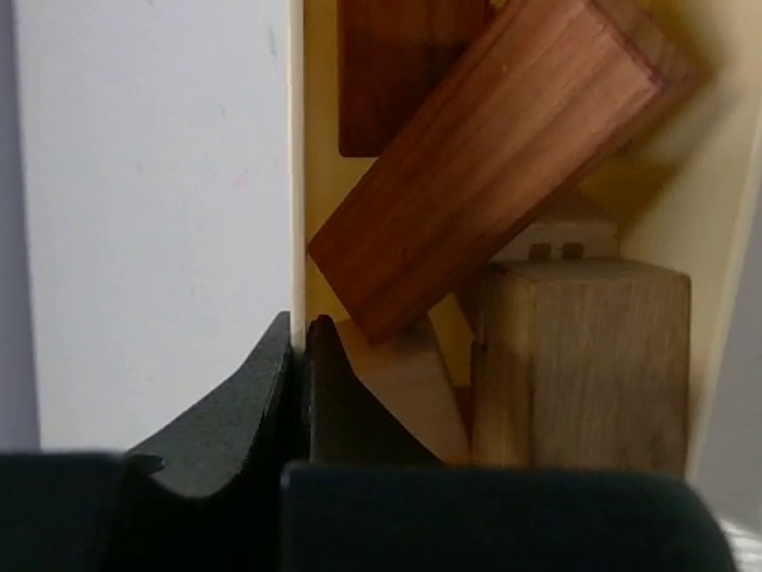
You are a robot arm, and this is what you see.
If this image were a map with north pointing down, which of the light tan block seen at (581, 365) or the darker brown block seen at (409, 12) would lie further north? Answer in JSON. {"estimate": "the light tan block"}
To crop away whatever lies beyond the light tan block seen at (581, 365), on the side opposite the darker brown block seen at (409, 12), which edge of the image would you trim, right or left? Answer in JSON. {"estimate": "right"}
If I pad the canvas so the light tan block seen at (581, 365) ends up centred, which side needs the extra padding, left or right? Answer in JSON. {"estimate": "right"}
